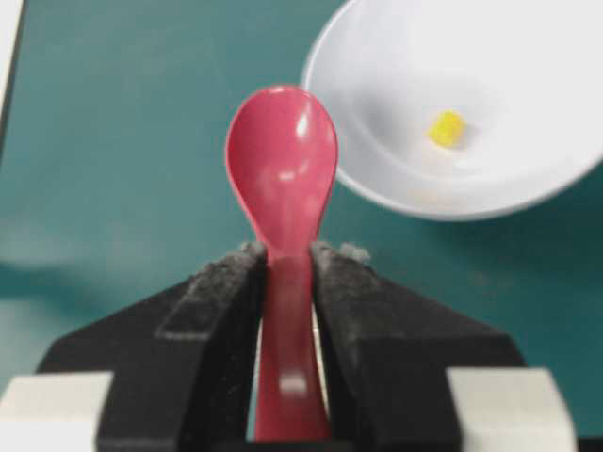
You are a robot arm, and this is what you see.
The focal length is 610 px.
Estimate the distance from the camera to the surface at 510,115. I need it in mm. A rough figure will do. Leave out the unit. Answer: 338
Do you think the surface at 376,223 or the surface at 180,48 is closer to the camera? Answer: surface at 376,223
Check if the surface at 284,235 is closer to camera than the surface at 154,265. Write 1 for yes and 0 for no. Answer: 1
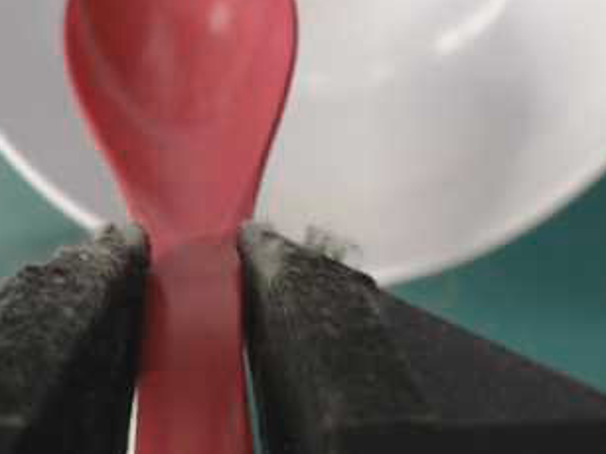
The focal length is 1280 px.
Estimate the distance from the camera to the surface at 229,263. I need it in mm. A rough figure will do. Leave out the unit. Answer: 144
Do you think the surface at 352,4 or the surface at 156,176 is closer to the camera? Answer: surface at 156,176
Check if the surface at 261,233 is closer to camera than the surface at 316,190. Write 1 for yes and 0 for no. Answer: 1
